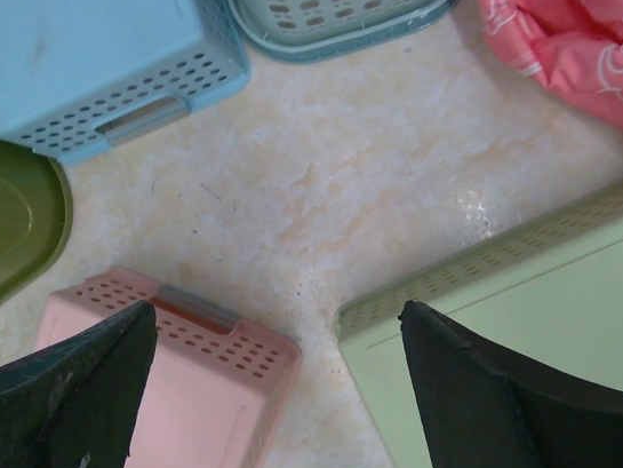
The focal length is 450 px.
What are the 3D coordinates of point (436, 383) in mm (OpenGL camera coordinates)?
(33, -39, -118)

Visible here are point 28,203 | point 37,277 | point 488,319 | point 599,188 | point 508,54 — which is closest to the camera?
point 488,319

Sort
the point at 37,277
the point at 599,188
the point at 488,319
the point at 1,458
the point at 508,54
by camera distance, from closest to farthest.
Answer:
the point at 1,458
the point at 488,319
the point at 508,54
the point at 599,188
the point at 37,277

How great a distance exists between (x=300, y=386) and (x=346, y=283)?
0.10 meters

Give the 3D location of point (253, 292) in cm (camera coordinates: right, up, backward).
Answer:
(-5.2, -5.2, -39.7)

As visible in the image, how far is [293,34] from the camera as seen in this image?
36.2 centimetres

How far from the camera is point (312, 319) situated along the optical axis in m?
0.39

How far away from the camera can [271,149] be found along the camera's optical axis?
0.39 meters

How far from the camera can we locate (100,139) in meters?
0.40

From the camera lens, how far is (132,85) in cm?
33.5

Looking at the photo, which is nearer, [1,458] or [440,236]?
[1,458]

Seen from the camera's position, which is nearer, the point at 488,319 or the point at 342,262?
the point at 488,319

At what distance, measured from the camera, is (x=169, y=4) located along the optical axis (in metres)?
0.31

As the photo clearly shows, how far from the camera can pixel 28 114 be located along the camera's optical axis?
33.4cm

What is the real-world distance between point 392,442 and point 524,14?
0.30m

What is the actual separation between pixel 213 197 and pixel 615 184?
0.32 m

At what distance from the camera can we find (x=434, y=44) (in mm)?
366

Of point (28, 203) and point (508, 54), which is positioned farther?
point (28, 203)

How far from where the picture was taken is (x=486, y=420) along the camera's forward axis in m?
0.09

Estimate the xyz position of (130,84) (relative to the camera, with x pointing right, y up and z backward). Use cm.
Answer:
(-13.6, 11.2, -33.3)

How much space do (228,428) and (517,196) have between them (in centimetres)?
28.3

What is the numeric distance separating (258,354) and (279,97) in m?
0.22

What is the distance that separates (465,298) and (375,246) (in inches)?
4.15
